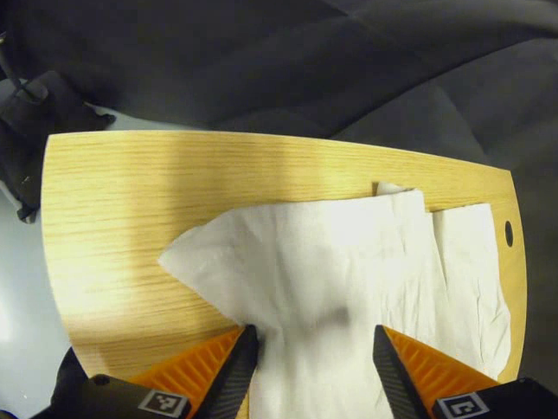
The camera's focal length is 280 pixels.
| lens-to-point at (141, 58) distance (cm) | 50 |
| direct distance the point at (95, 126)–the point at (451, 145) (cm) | 103 |
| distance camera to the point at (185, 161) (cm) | 16 |
